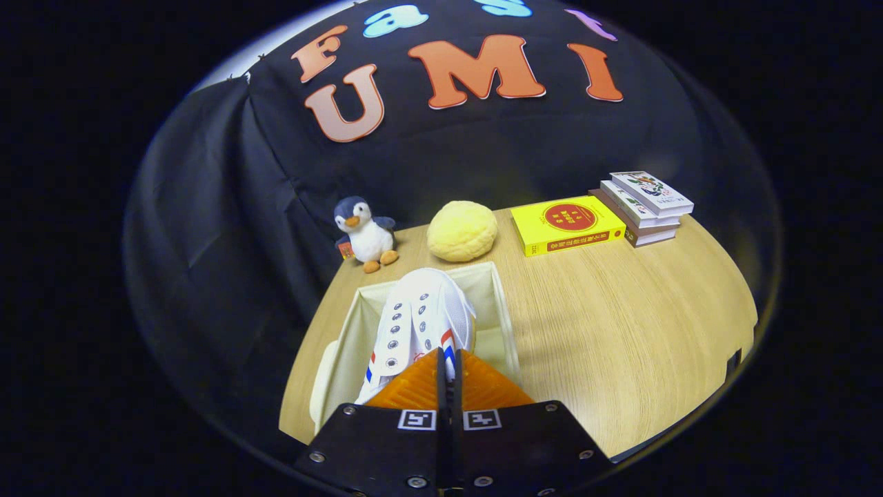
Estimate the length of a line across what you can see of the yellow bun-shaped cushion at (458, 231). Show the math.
Physical span ≈ 15.7 cm
Endpoints: (427, 231), (497, 231)
Span in pixels = 497 - 427 = 70 px
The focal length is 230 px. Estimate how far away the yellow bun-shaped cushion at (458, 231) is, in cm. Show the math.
Depth = focal length × physical span / span in pixels = 230 × 15.7 / 70 = 51.6 cm
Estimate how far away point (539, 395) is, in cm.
24.3
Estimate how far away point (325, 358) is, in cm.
36.7
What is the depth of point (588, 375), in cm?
24.0
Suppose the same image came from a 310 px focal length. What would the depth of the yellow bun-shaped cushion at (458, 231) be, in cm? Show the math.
Depth = focal length × physical span / span in pixels = 310 × 15.7 / 70 = 69.5 cm
